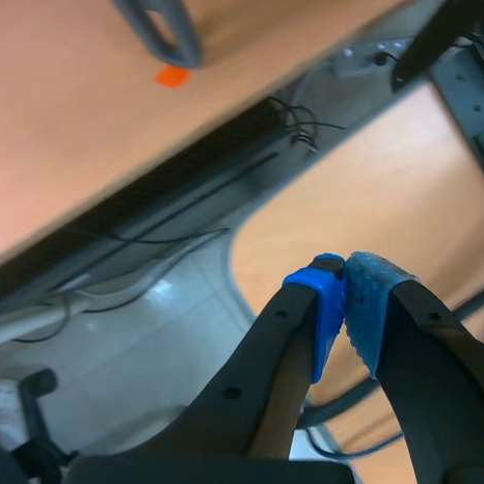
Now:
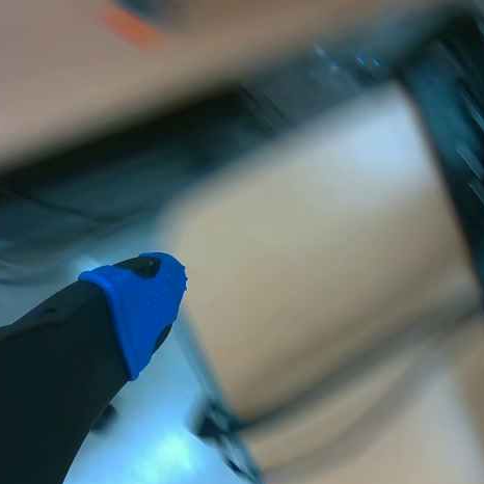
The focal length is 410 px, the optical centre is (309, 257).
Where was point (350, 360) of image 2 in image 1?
hidden
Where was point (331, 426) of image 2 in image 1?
hidden
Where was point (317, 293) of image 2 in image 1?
hidden
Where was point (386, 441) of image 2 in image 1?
hidden
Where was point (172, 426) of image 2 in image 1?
hidden
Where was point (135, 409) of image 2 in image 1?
hidden
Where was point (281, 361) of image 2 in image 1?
hidden
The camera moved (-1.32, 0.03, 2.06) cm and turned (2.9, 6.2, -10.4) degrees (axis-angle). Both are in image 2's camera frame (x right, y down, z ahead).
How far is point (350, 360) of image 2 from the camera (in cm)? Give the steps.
Same point in image 1: hidden, so can't triangulate
Depth ≈ 35.1 cm
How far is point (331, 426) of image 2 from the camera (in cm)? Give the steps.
Same point in image 1: hidden, so can't triangulate
Depth ≈ 34.7 cm
